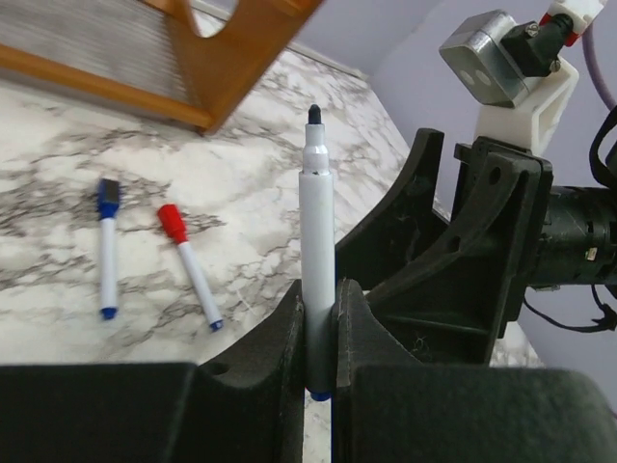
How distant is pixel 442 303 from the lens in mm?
185

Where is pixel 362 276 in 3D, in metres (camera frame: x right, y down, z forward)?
(0.034, 0.028, 0.258)

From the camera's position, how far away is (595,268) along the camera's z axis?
0.666 ft

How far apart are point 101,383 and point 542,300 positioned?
0.855m

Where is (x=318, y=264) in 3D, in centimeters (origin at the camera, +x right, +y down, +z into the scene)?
(0.3, 0.9, 11.1)

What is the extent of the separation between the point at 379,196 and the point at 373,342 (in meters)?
0.556

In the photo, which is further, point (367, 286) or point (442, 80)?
point (442, 80)

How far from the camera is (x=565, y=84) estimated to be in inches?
7.11

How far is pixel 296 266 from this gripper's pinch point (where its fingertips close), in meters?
0.267

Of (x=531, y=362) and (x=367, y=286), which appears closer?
(x=367, y=286)

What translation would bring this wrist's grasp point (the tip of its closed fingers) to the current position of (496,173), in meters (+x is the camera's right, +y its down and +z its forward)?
(0.073, -0.045, 0.020)

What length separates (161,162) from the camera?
0.373 meters

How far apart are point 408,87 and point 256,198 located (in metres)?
0.604

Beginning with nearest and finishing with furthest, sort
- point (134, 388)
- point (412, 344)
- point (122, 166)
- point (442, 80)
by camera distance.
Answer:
1. point (134, 388)
2. point (412, 344)
3. point (122, 166)
4. point (442, 80)

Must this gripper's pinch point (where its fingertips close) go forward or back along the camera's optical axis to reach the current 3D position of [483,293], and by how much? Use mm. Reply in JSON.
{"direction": "forward", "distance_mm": 33}

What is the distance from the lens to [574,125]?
2.297 feet

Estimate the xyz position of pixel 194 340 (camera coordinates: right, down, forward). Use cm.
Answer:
(-7.9, 7.6, 30.0)

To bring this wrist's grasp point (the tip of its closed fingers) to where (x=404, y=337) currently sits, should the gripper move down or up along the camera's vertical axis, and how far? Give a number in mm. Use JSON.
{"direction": "down", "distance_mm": 28}

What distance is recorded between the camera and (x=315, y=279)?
0.367ft

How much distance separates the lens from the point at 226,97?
39.4 cm

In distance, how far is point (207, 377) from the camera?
36mm

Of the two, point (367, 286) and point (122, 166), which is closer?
point (367, 286)

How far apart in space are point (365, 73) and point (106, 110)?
2.277 ft

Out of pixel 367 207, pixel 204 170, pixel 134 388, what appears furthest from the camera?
pixel 367 207

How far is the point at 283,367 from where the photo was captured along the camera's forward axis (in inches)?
2.86

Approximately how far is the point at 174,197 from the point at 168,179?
1.8 centimetres
